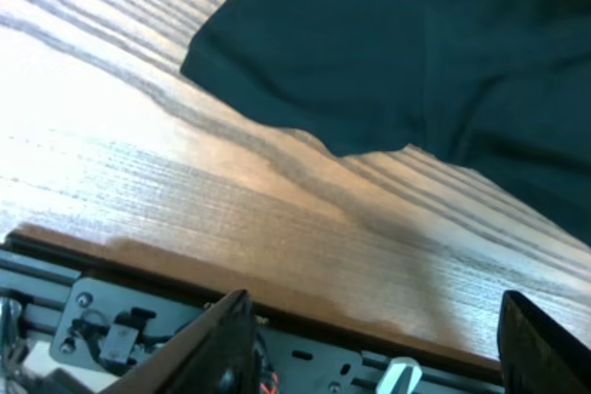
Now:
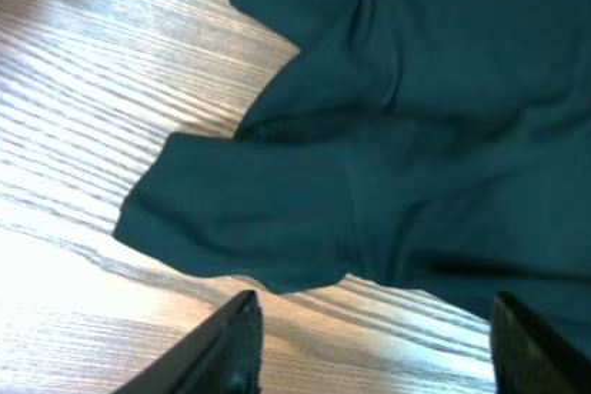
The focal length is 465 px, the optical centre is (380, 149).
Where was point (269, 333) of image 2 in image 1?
[322, 199]
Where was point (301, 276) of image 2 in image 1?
[363, 138]
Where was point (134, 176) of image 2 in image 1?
[203, 16]
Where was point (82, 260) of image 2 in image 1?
[147, 100]
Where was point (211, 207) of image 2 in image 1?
[280, 55]
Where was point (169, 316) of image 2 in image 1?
[229, 168]
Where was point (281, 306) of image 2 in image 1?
[338, 173]
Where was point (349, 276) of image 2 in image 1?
[409, 148]
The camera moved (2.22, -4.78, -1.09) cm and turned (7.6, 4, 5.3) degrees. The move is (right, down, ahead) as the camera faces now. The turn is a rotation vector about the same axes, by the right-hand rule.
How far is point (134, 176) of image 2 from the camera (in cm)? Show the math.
Same point in image 1: (203, 16)
Lens distortion: small
With the camera's turn undone = (203, 16) rotated by (-7.6, -4, -5.3) degrees = (161, 96)
Disparity in y = 96 - 176 = -80 px
Pixels from centre = 96 - 149 = -53 px
Depth = (focal length * move down - pixels from centre * move ahead) / disparity = (465 * (-4.78) - (-53) * (-1.09)) / (-80) = (-2222.7 - 57.77) / (-80) = -2280.47 / (-80) = 28.5 cm
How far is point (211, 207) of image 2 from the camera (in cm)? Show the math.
Same point in image 1: (280, 55)
Lens distortion: small
With the camera's turn undone = (280, 55) rotated by (-7.6, -4, -5.3) degrees = (242, 128)
Disparity in y = 128 - 207 = -79 px
Pixels from centre = 128 - 149 = -21 px
Depth = (focal length * move down - pixels from centre * move ahead) / disparity = (465 * (-4.78) - (-21) * (-1.09)) / (-79) = (-2222.7 - 22.89) / (-79) = -2245.59 / (-79) = 28.4 cm
